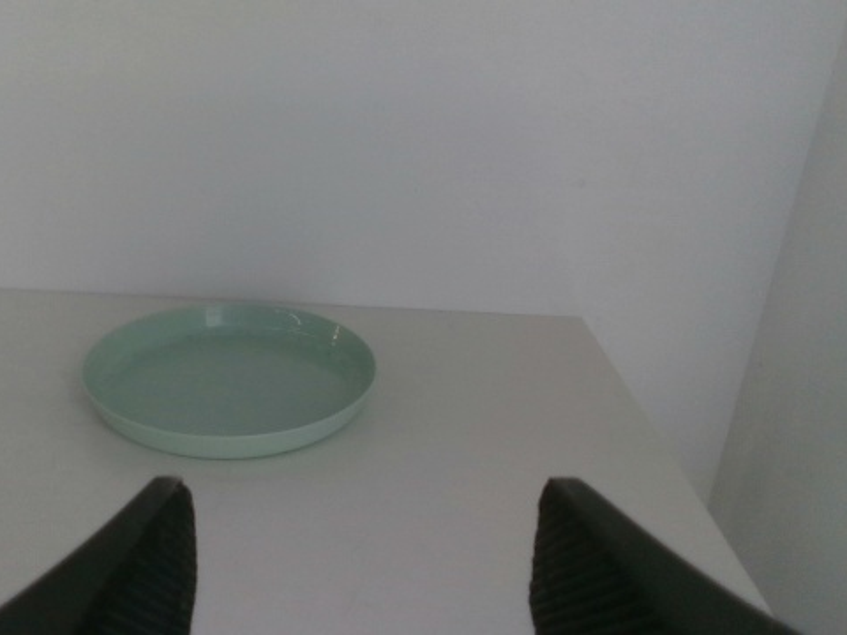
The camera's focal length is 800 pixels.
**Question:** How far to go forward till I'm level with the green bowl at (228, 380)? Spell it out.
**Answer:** Thirty-eight centimetres.

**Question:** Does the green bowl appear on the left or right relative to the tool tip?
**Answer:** Left.

